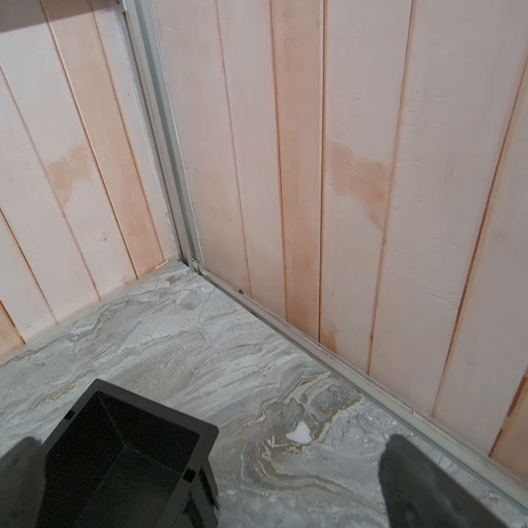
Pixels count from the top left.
Question: In this picture, how far from the camera is the black bin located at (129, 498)?
Answer: around 30.1 centimetres

Question: Distance and direction, both horizontal and vertical, from the gripper's aim to the black bin?
Answer: left: 8.1 centimetres; down: 21.9 centimetres

